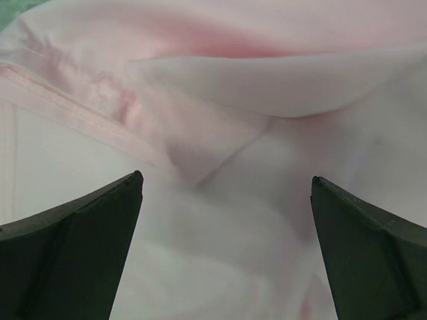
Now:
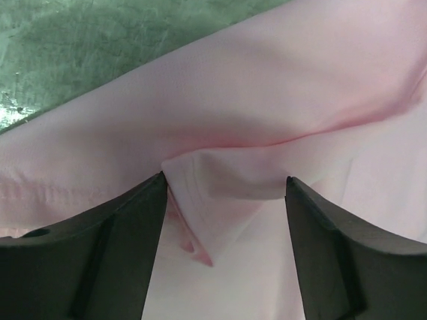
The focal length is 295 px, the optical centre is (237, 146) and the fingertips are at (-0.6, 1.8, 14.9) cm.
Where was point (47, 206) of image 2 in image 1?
[58, 70]
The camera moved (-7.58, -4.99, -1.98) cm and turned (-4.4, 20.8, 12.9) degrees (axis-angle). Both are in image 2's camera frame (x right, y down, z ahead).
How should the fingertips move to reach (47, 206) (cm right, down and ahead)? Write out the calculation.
Match in image 1: (58, 70)
Lens distortion: small
Corrected for the turn = (58, 70) rotated by (4.4, -20.8, -12.9) degrees = (-173, 85)
Disparity in x = -173 - 47 = -220 px
Pixels from centre = -173 - 237 = -410 px
Depth = (focal length · move right - pixels from centre · move ahead) / disparity = (295 · (-7.58) - (-410) · (-1.98)) / (-220) = (-2236.1 - 811.8) / (-220) = -3047.9 / (-220) = 13.9 cm
Right of the camera = (x - centre x) · depth / focal length = (47 - 237) · 13.9 / 295 = -9.0 cm
Down from the camera = (y - centre y) · depth / focal length = (206 - 146) · 13.9 / 295 = 2.8 cm
Offset = (right, down, depth) - fingertips = (-9.0, 2.8, 13.9) - (-0.6, 1.8, 14.9) = (-8.4, 1.0, -1.0) cm
If I closed now, would that point be between the fingertips? no
